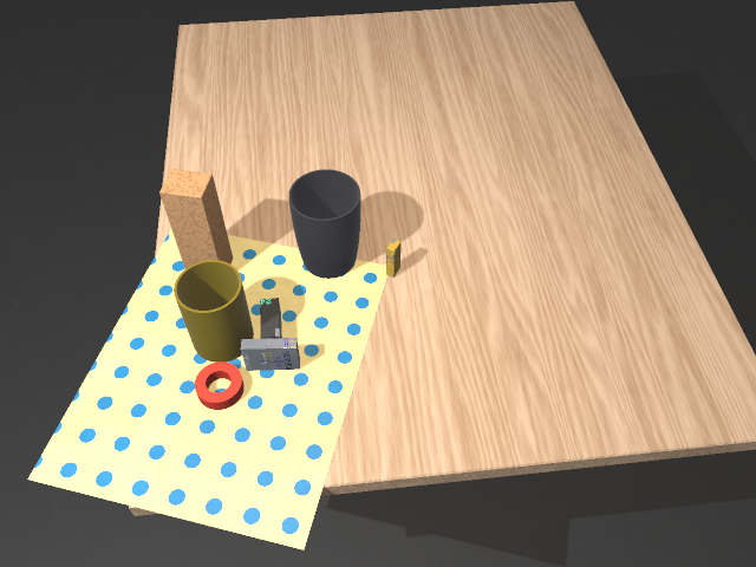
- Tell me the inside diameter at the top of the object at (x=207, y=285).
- About 8 centimetres.
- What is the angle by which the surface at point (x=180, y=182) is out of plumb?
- About 90 deg.
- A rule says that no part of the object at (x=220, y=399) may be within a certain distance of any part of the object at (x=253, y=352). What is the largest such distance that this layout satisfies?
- About 1 centimetre.
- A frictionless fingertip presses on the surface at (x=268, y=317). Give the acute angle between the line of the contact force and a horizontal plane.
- About 90 deg.
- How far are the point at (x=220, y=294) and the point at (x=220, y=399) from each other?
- About 15 centimetres.
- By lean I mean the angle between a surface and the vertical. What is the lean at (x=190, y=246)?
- About 0 deg.
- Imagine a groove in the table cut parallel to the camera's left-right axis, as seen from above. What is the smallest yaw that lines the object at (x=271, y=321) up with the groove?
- About 83 deg.
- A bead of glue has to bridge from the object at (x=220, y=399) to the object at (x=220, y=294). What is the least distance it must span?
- About 1 centimetre.
